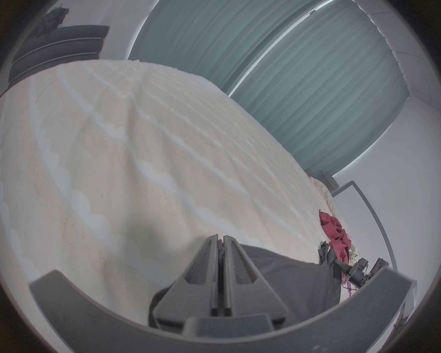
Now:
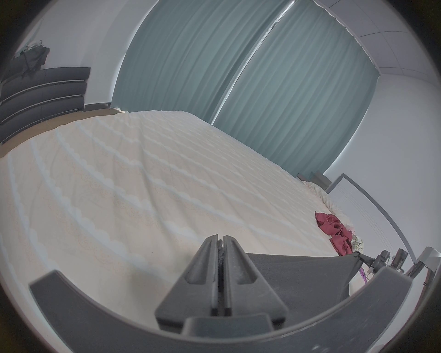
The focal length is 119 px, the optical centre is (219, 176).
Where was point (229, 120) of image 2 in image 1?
[248, 96]
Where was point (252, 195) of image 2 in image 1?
[261, 168]
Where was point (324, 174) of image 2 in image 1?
[334, 176]
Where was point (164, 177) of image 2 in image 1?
[158, 116]
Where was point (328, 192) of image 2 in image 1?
[333, 196]
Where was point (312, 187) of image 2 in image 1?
[319, 186]
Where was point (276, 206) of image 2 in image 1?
[285, 189]
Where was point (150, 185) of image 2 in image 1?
[137, 118]
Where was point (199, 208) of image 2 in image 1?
[193, 158]
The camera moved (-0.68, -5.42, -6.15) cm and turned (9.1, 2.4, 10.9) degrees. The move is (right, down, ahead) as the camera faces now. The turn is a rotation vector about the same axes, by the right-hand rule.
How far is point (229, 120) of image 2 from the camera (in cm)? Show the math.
Same point in image 1: (248, 96)
Lens distortion: too large to triangulate
Depth ≈ 129.6 cm
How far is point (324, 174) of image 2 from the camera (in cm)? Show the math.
Same point in image 1: (334, 176)
Lens distortion: too large to triangulate
Depth ≈ 151.2 cm
